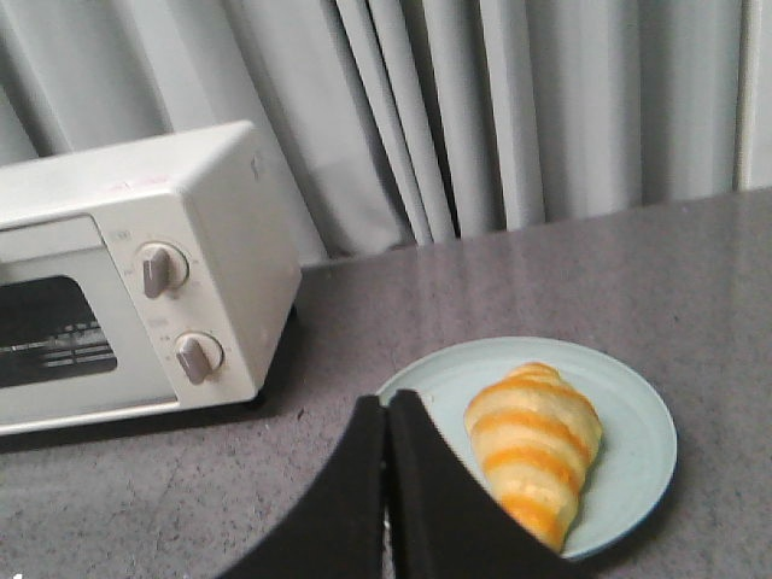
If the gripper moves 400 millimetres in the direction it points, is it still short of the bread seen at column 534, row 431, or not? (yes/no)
No
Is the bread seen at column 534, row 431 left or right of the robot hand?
My answer: right.
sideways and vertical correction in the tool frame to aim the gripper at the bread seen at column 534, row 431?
It's 87 millimetres right and 135 millimetres down.
